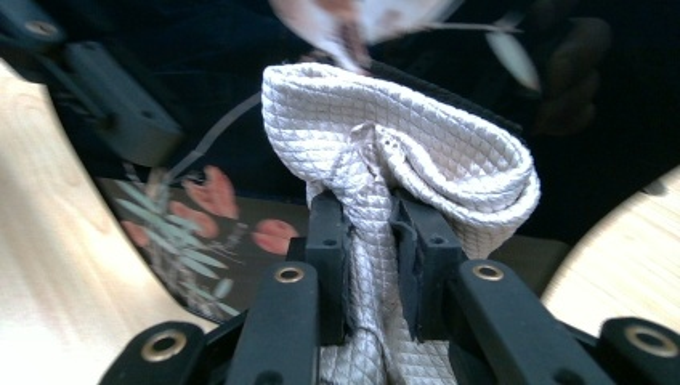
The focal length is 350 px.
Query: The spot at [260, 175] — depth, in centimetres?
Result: Depth: 12.5 cm.
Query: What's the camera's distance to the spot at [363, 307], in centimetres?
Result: Looks like 8.4 cm.
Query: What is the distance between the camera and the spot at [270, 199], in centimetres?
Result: Approximately 13.0 cm.
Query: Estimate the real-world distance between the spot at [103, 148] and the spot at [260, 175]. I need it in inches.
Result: Around 2.6 in, point to point.
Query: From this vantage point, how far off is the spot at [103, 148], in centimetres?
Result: Maybe 13.7 cm.
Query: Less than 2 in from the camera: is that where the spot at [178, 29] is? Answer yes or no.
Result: no
